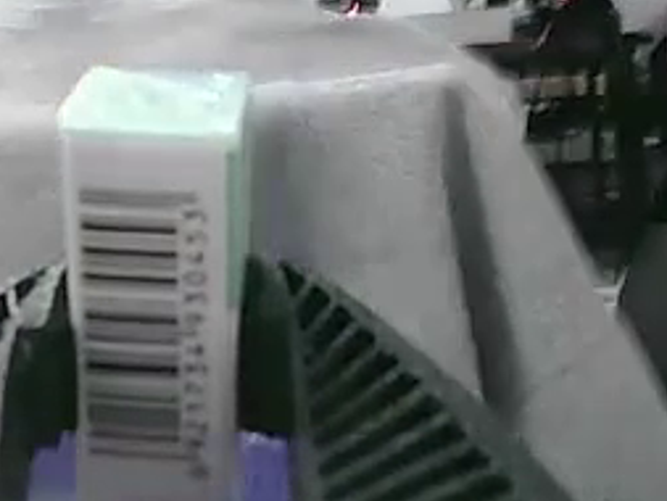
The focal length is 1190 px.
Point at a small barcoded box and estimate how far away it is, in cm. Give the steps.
Pixel: (159, 177)
Opposite edges: (75, 337), (238, 337)
Size in pixels = 238 - 75 = 163 px
Physical size ~ 1.7 cm
Distance = focal length * physical size / size in pixels = 1190 * 1.7 / 163 = 12.4 cm
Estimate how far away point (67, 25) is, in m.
0.598
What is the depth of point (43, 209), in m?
0.518
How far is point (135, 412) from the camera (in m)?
0.128
